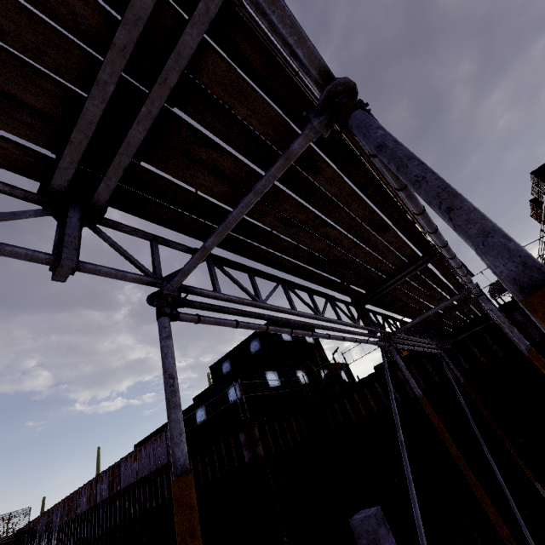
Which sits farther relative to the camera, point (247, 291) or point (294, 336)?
point (294, 336)

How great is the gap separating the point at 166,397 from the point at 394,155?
150cm

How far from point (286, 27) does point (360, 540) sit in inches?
360

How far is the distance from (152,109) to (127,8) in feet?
1.23

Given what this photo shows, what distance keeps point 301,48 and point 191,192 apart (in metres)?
1.19

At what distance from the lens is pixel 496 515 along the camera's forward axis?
3277 millimetres

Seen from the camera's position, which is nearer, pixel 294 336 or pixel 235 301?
pixel 235 301

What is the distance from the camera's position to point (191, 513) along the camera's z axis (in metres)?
1.15

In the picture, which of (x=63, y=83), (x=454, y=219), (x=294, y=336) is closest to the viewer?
(x=454, y=219)

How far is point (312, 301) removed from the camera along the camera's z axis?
332cm

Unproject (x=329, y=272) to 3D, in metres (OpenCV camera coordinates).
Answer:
(0.73, 0.01, 3.44)

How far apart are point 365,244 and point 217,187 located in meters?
1.95

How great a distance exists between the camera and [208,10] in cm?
118

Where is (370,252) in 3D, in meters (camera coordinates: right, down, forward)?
(1.21, -0.25, 3.37)

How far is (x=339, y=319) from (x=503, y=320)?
7.30 feet

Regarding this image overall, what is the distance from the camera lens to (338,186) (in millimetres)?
2303

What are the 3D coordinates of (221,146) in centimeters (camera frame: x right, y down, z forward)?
(-33, -81, 176)

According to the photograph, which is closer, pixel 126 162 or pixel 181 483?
pixel 181 483

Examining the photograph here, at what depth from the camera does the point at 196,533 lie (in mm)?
1119

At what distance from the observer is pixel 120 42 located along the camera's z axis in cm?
117

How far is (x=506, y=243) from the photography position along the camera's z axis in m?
0.64

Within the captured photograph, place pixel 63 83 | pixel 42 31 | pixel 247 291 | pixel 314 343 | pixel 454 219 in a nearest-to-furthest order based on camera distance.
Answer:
pixel 454 219 < pixel 42 31 < pixel 63 83 < pixel 247 291 < pixel 314 343

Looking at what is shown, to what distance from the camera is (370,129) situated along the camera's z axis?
3.16ft
